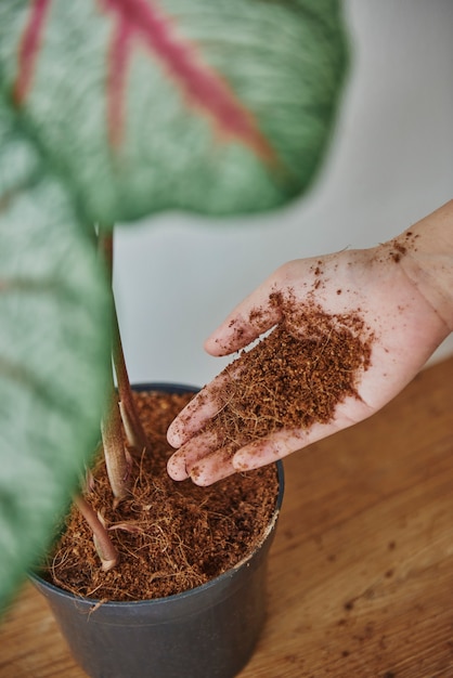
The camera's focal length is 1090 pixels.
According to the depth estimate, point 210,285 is 91 cm from the camera.
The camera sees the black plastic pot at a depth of 64 cm.
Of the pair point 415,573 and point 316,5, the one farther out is point 415,573.
